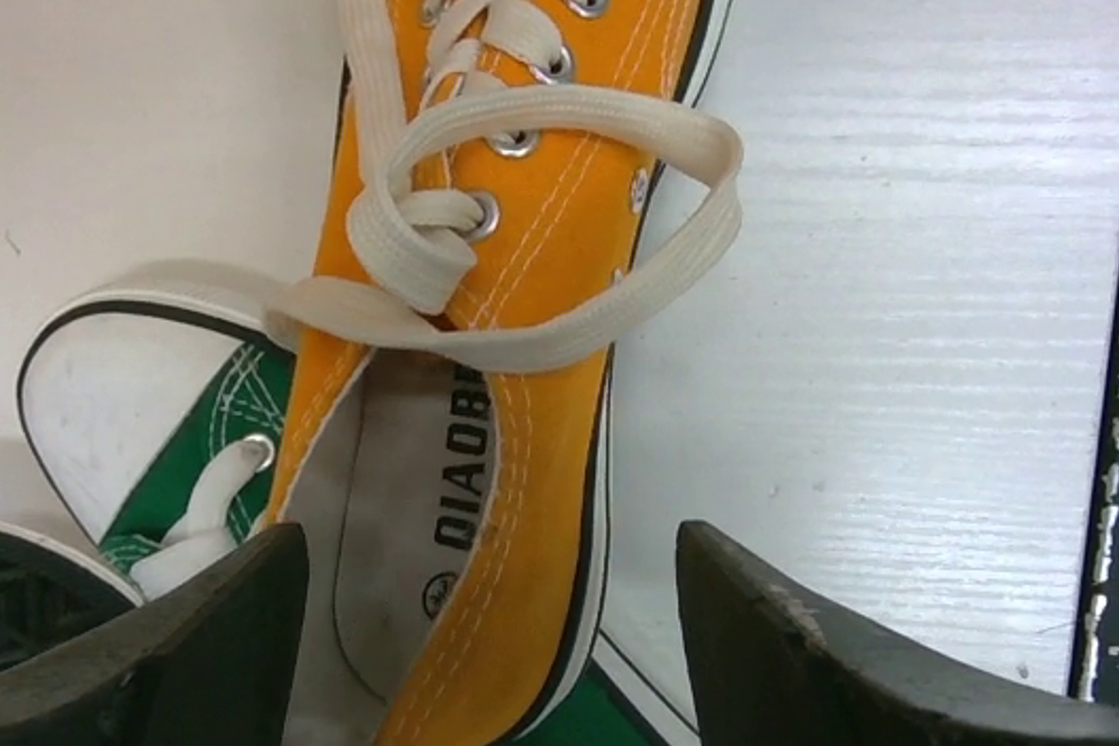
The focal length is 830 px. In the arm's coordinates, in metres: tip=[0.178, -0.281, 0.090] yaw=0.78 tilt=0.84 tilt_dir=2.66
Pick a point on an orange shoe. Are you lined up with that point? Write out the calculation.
Orange shoe: at (475, 285)
Spot straight below the gripper: (487, 537)
Gap right in the picture ≈ 0.001 m
Gap up in the picture ≈ 0.044 m
Picture right, in the arm's axes = (cos(yaw), sin(yaw)) = (cos(0.78), sin(0.78)) = (0.711, 0.703)
Picture up, in the arm's axes = (-sin(yaw), cos(yaw)) = (-0.703, 0.711)
Move = gap right * picture right + gap up * picture up = 0.001 * (0.711, 0.703) + 0.044 * (-0.703, 0.711) = (-0.030, 0.032) m
Target = tip + move = (0.178, -0.281) + (-0.030, 0.032) = (0.148, -0.249) m
Distance to move = sqrt((-0.030)^2 + 0.032^2) = 0.044 m
Lined up (within 0.02 m)? 0.044 >= 0.02, so no
